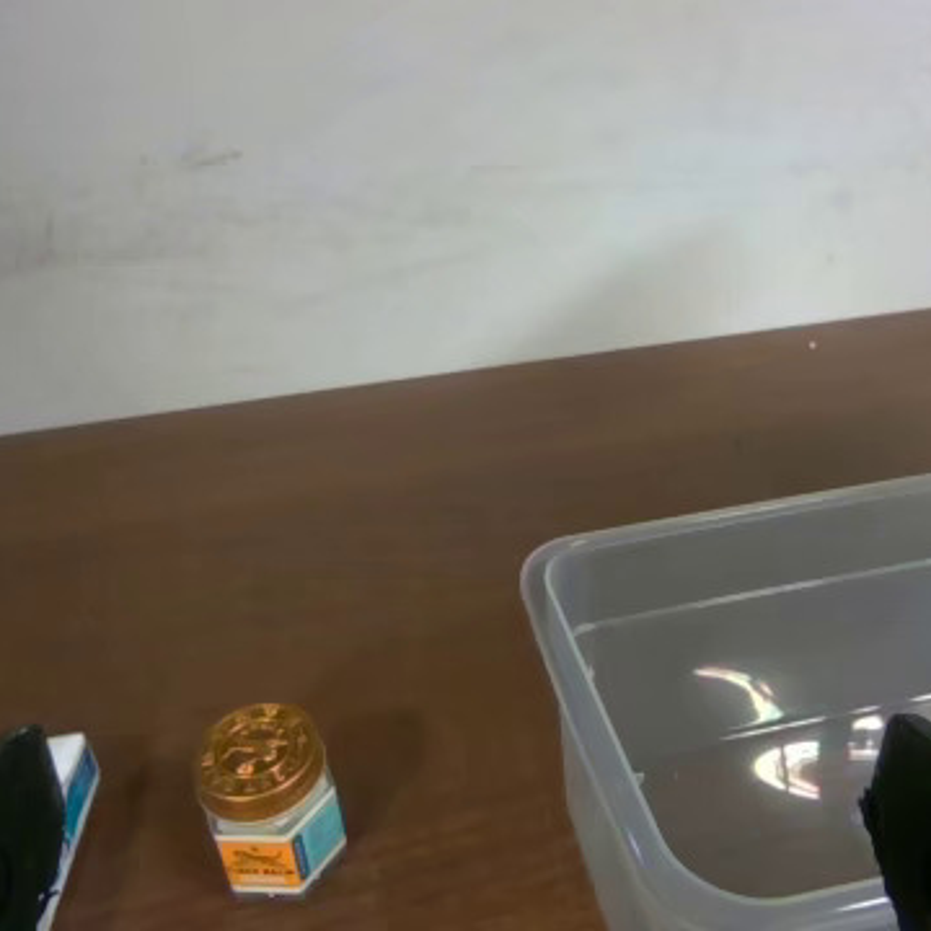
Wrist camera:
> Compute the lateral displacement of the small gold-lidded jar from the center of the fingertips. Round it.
Left 6 cm
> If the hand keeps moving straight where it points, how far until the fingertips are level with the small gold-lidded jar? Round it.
11 cm
